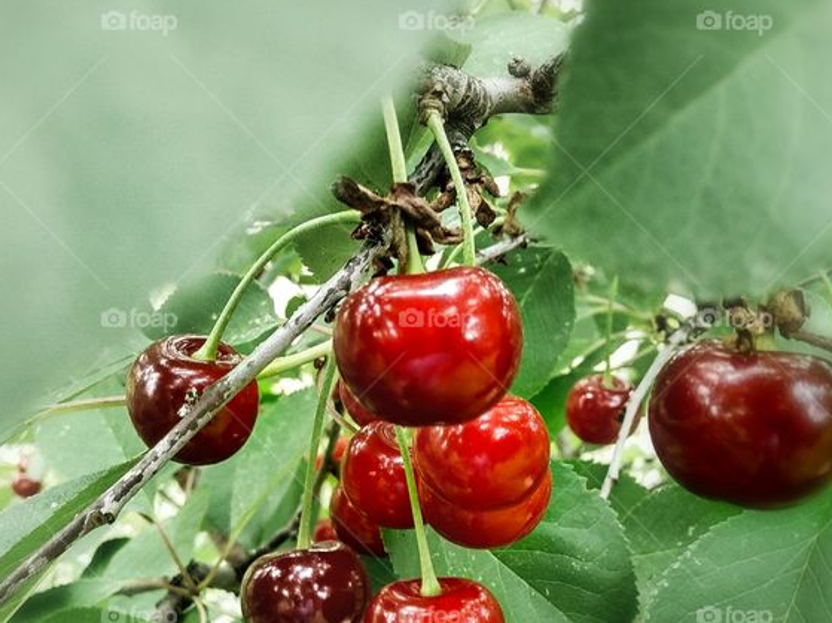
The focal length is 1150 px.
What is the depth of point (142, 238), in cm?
6.9
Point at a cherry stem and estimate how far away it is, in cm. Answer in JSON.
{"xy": [311, 458], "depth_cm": 15.1}
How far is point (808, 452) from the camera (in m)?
0.11
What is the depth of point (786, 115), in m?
0.07
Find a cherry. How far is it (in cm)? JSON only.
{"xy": [752, 423], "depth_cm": 11.4}
